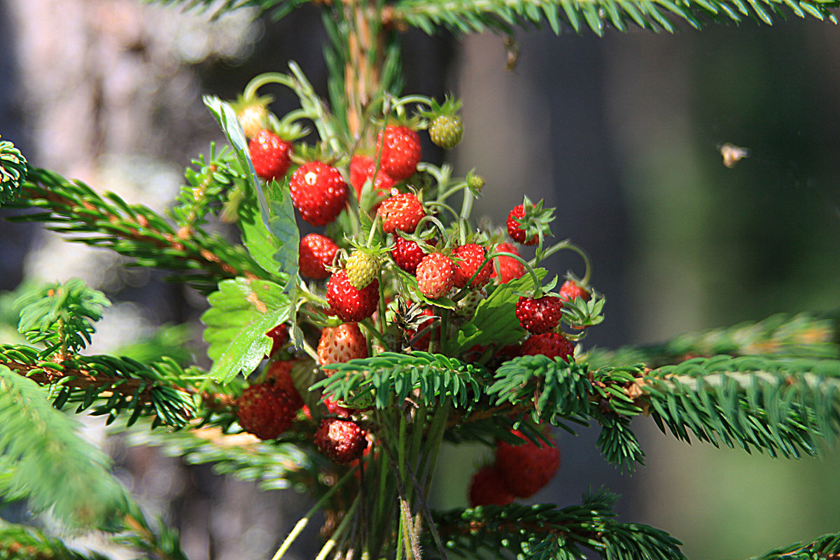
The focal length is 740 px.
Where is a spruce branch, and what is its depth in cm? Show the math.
Position in the image: (129, 232)
Edges: (24, 192), (265, 274)
Apparent size = sqrt((265 - 24)^2 + (274 - 192)^2) = 255 px
Actual size: about 5.9 cm
Distance from the camera = focal length * actual size / apparent size = 740 * 5.9 / 255 = 17.1 cm
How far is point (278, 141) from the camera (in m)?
0.161
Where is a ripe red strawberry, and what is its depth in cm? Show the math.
Position in the image: (267, 409)
Edges: (236, 415), (302, 403)
Apparent size = sqrt((302 - 236)^2 + (415 - 403)^2) = 67 px
Actual size: about 1.4 cm
Distance from the camera = focal length * actual size / apparent size = 740 * 1.4 / 67 = 15.5 cm
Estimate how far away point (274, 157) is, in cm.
16.0
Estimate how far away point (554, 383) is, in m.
0.125
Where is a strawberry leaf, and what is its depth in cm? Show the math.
Position in the image: (242, 324)
Edges: (215, 379), (264, 280)
Apparent size = sqrt((264 - 215)^2 + (379 - 280)^2) = 110 px
Actual size: about 2.2 cm
Distance from the camera = focal length * actual size / apparent size = 740 * 2.2 / 110 = 14.8 cm
